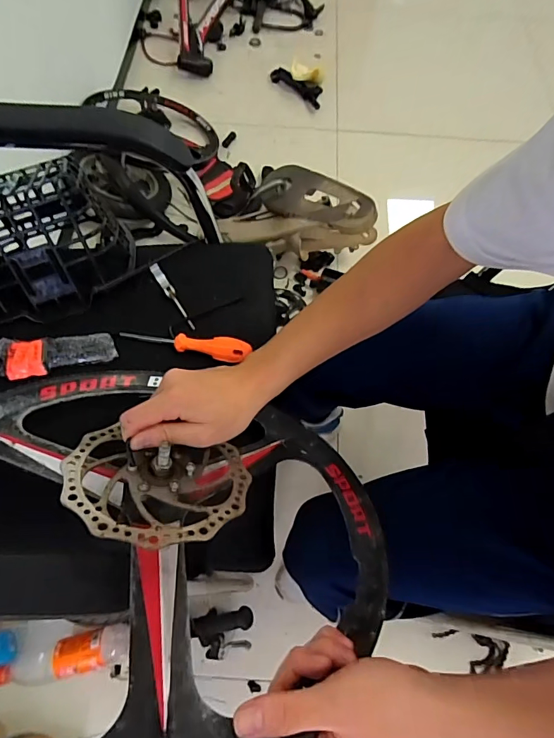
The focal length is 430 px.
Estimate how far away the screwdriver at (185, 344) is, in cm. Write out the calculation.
Edge pixels: (118, 336), (252, 352)
Physical span across the view ≈ 18.6 cm
Apparent span = √((252 - 118)² + (352 - 336)²) = 135 px
Distance from the camera = focal length × physical span / apparent span = 430 × 18.6 / 135 = 59.2 cm
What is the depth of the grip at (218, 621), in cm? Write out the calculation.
Edge pixels: (190, 628), (253, 615)
Physical span across the view ≈ 12.0 cm
Apparent span = √((253 - 190)² + (628 - 615)²) = 64 px
Distance from the camera = focal length × physical span / apparent span = 430 × 12.0 / 64 = 80.6 cm
